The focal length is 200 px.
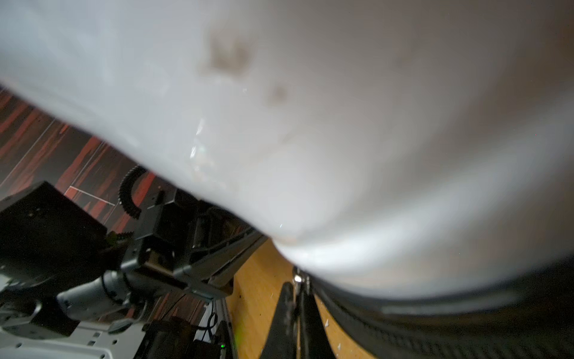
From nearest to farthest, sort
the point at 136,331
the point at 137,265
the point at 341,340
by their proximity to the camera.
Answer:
the point at 137,265 → the point at 341,340 → the point at 136,331

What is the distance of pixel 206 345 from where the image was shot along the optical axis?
0.377 metres

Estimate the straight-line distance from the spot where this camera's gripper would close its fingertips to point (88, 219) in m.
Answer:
0.177

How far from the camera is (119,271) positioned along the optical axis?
16.1 cm

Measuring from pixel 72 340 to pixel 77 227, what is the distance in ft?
0.887

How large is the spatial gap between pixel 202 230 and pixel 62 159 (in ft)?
2.432

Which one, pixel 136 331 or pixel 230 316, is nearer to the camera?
pixel 136 331

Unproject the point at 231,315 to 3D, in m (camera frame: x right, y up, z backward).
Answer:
(-0.125, -0.290, -0.457)

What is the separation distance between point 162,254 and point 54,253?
83mm

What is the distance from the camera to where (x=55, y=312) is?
0.170m

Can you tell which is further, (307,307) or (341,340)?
(341,340)

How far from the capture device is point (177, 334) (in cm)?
35.0

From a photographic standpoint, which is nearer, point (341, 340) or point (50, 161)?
point (341, 340)

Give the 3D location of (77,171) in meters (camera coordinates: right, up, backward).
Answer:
(-0.627, 0.020, -0.600)

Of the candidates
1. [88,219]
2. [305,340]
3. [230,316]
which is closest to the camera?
[305,340]

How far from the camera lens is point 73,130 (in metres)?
0.606

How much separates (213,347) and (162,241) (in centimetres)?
34.5

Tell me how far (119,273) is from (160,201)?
0.062 metres

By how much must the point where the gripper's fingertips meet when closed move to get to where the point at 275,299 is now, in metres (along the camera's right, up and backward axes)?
(-0.020, -0.138, -0.240)

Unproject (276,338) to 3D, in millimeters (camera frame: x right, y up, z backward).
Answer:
(-4, -49, -66)

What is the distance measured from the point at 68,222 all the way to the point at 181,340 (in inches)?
12.11

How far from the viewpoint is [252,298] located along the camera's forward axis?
1.335ft

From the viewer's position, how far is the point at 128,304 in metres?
0.163

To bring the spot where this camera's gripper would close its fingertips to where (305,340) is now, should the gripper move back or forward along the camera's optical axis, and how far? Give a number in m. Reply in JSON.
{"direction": "back", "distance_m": 0.033}

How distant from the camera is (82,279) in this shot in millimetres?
163

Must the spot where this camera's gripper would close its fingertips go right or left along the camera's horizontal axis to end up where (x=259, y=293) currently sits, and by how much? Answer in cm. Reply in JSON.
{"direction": "left", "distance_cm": 5.3}

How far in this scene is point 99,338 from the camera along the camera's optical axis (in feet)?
0.976
